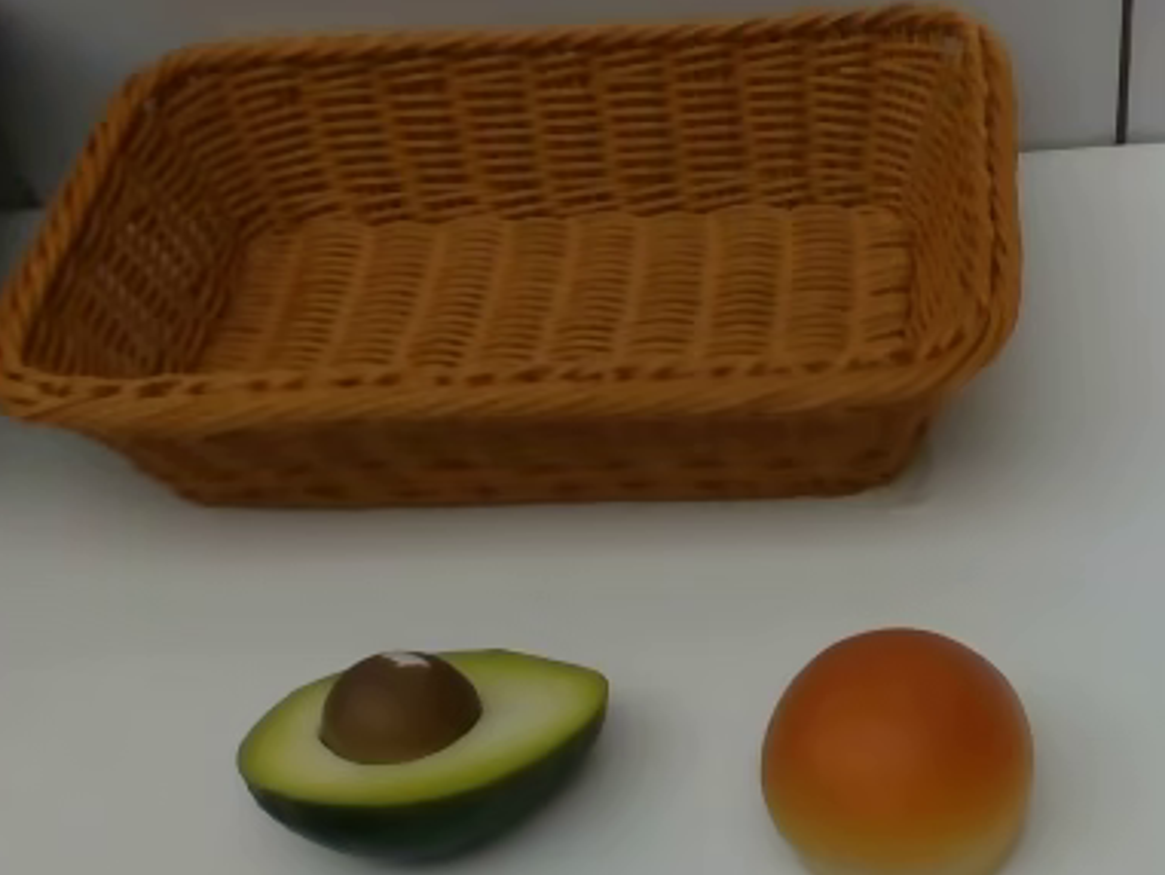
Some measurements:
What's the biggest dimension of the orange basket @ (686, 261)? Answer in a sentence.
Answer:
The true length of the orange basket @ (686, 261), not its pixel size, is 11.7 inches.
